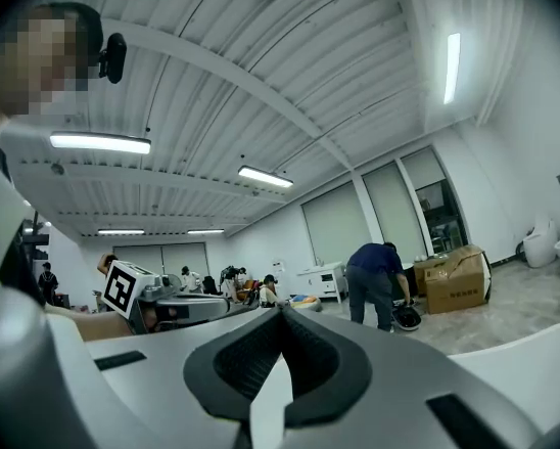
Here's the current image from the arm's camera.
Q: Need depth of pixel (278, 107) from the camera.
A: Roughly 56.7in.
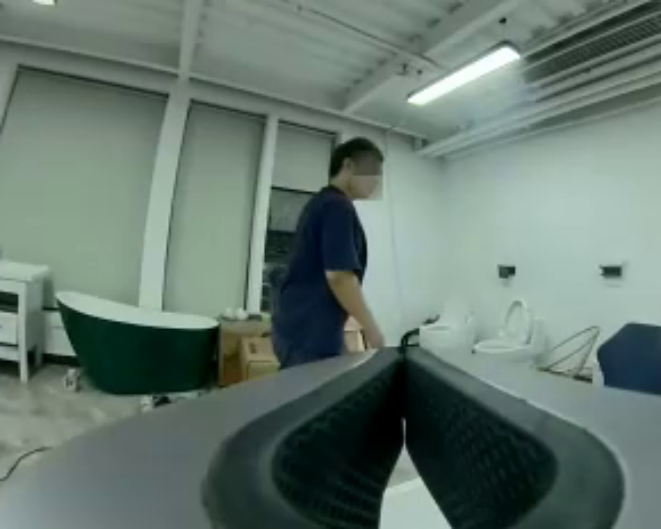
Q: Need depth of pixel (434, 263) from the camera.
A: Roughly 161.0in.
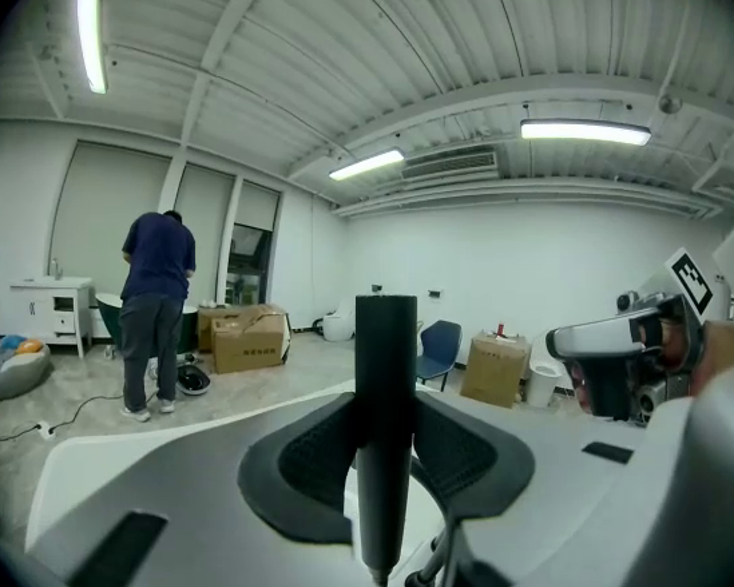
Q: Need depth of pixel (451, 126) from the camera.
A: Roughly 64.8in.
